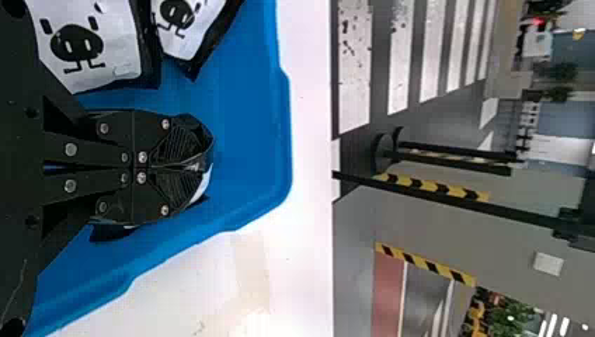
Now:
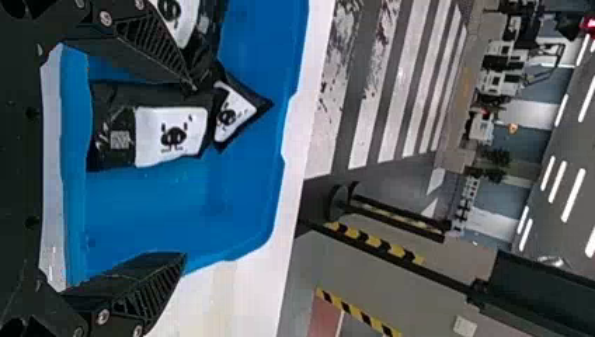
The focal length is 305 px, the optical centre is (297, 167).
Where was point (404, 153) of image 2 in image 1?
[449, 88]
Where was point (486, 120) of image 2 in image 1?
[542, 31]
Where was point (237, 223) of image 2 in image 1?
[244, 178]
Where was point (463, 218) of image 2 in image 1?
[525, 148]
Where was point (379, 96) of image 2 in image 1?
[411, 26]
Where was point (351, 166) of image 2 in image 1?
[391, 111]
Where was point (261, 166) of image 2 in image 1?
[257, 90]
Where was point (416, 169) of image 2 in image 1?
[464, 103]
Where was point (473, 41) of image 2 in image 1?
out of view
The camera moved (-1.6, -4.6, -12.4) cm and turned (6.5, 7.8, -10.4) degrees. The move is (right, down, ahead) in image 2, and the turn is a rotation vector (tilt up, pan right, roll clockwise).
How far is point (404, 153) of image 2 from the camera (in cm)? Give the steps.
In image 1: (449, 88)
Lens distortion: small
With the camera's turn undone = (449, 88) rotated by (-6.5, -7.8, 10.4) degrees = (406, 150)
Disparity in y = 150 - 153 = -3 px, too small to triangulate
Estimated depth ≈ 412.8 cm
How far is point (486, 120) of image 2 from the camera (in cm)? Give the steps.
In image 1: (542, 31)
Lens distortion: small
With the camera's turn undone = (542, 31) rotated by (-6.5, -7.8, 10.4) degrees = (488, 117)
Disparity in y = 117 - 120 = -3 px, too small to triangulate
Estimated depth ≈ 802.0 cm
